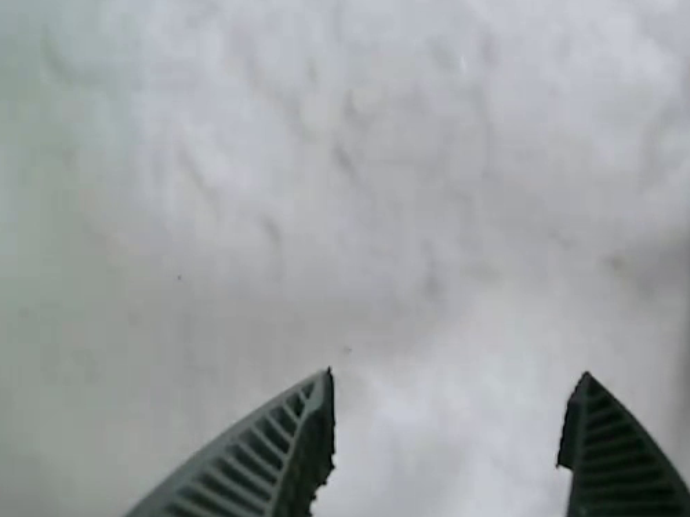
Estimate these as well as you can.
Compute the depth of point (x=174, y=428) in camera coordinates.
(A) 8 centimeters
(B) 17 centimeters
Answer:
(B)
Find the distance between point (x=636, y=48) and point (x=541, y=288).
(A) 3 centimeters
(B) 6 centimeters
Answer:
(B)
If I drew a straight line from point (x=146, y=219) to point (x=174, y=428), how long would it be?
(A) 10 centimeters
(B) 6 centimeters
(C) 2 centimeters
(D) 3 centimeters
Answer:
(B)
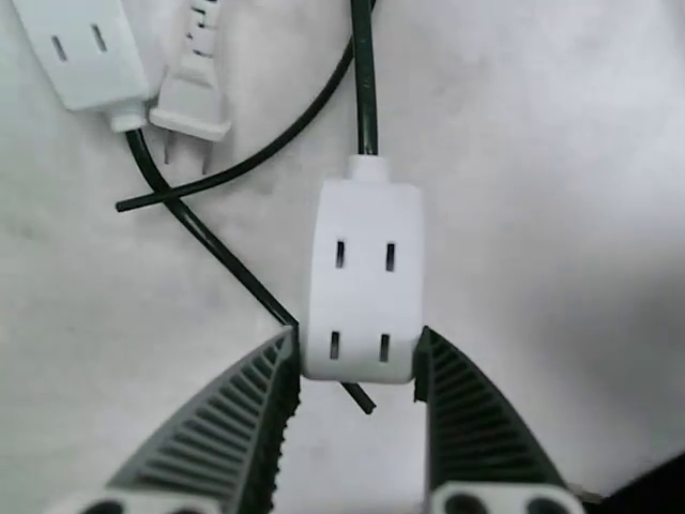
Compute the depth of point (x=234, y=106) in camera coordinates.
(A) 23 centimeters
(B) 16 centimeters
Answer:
(B)
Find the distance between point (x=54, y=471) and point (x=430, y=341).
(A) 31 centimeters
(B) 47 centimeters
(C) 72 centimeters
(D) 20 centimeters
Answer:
(D)
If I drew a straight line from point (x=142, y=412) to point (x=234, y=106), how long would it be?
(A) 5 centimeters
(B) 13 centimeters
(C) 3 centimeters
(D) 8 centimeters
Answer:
(B)
